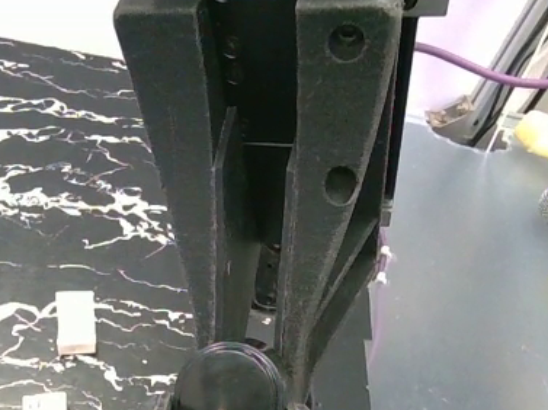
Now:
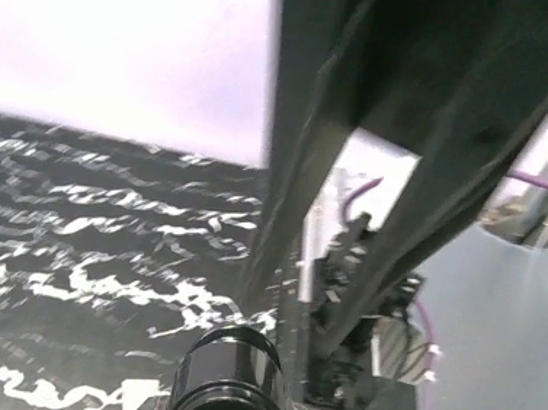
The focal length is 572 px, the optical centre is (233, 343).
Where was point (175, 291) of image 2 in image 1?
[110, 201]
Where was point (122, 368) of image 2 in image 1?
[56, 281]
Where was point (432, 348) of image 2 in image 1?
[383, 249]
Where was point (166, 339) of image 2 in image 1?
[103, 250]
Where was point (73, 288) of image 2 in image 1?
out of view
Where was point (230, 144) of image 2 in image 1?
hidden
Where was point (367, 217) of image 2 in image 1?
hidden
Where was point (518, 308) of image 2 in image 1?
[470, 209]
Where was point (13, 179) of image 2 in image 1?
out of view
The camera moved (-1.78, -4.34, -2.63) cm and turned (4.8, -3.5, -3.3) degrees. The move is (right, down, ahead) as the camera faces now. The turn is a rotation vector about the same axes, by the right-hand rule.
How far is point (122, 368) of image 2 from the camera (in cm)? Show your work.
In image 1: (56, 281)
Lens distortion: small
With the camera's turn undone = (56, 281) rotated by (-4.8, 3.5, 3.3) degrees = (97, 321)
Disparity in y = 321 - 368 = -47 px
Pixels from centre = 321 - 343 = -22 px
Depth = (focal length × move down - pixels from centre × move ahead) / disparity = (572 × (-4.34) - (-22) × (-2.63)) / (-47) = (-2482.48 - 57.86) / (-47) = -2540.34 / (-47) = 54.0 cm
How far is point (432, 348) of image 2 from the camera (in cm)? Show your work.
In image 1: (383, 249)
Lens distortion: small
With the camera's turn undone = (383, 249) rotated by (-4.8, 3.5, 3.3) degrees = (423, 306)
Disparity in y = 306 - 348 = -42 px
Pixels from centre = 306 - 343 = -37 px
Depth = (focal length × move down - pixels from centre × move ahead) / disparity = (572 × (-4.34) - (-37) × (-2.63)) / (-42) = (-2482.48 - 97.31) / (-42) = -2579.79 / (-42) = 61.4 cm
